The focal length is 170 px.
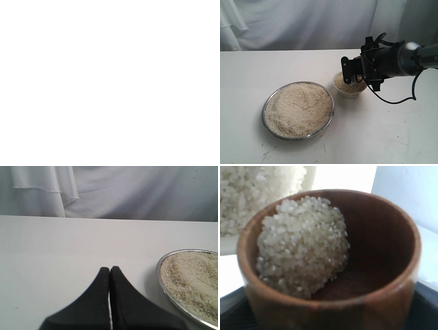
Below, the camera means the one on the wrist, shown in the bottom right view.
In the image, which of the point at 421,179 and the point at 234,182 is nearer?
the point at 234,182

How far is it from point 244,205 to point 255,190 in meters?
0.012

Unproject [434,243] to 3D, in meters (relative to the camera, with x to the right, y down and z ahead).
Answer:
(0.299, 0.008, 0.479)

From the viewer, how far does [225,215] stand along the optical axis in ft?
0.358

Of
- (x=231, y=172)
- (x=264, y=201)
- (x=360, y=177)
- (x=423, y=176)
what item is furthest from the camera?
(x=423, y=176)

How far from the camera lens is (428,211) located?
0.473 meters

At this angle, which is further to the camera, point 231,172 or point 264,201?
point 264,201

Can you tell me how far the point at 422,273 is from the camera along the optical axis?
507 millimetres

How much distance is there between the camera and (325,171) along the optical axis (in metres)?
0.231

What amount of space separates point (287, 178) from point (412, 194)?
1.471ft

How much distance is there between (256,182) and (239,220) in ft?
0.095

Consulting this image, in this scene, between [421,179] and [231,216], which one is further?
[421,179]

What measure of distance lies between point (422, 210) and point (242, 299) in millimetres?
520

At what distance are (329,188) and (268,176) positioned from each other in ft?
0.473

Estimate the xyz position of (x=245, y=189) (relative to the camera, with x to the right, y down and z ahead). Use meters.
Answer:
(-0.055, -0.034, 0.112)

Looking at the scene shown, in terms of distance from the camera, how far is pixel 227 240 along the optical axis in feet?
0.376

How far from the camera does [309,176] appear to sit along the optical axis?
0.146 meters

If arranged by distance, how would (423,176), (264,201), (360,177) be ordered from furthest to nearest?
1. (423,176)
2. (360,177)
3. (264,201)

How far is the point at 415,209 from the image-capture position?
0.490 metres

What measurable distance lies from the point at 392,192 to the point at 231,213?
491mm

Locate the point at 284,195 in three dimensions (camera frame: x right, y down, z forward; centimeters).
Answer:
(-3.6, -3.7, 13.6)

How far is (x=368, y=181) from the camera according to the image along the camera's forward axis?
34.3 cm

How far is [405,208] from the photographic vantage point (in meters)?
0.506
